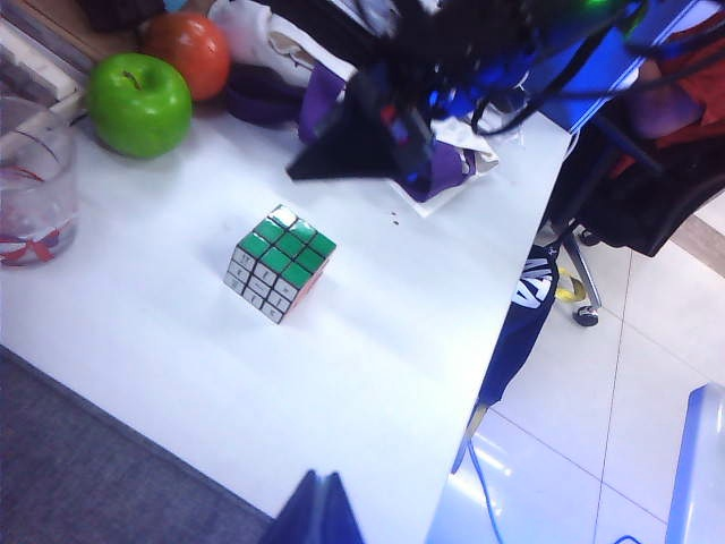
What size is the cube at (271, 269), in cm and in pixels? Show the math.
Actual size ~ 8.0 cm
Endpoints: (247, 301), (307, 223)
Apparent size = sqrt((307 - 247)**2 + (301 - 223)**2) = 98 px
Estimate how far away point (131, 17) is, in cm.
45.3
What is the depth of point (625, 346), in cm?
169.2
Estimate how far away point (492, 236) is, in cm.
57.9
